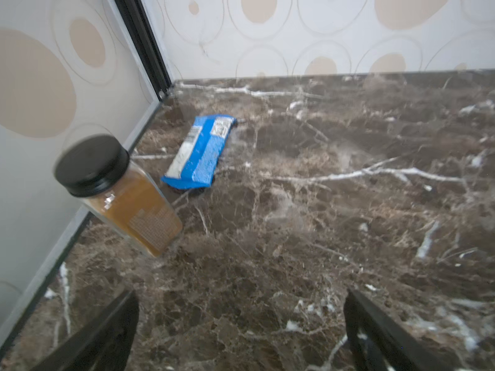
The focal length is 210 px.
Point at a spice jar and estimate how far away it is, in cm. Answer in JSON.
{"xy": [96, 170], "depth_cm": 12.8}
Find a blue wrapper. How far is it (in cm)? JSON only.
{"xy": [191, 172], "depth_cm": 24.4}
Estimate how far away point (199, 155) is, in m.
0.259
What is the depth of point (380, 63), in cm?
36.5
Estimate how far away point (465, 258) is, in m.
0.167
